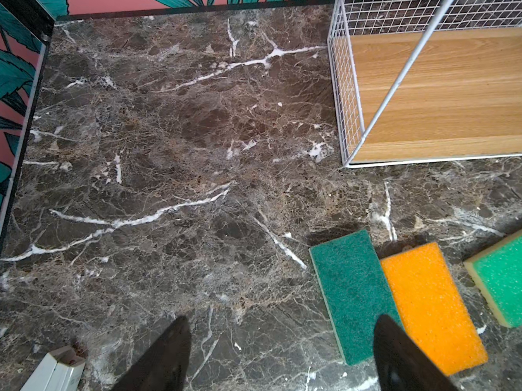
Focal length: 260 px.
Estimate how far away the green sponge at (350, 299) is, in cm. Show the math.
Actual span ≈ 7.1 cm
Endpoints: (327, 307), (388, 287)
Span in the image = √((388 - 327)² + (307 - 287)²) = 64 px
Depth = focal length · actual span / span in the image = 260 · 7.1 / 64 = 28.8 cm
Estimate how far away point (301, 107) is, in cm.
37.5
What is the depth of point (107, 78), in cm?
39.3
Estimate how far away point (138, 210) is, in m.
0.334
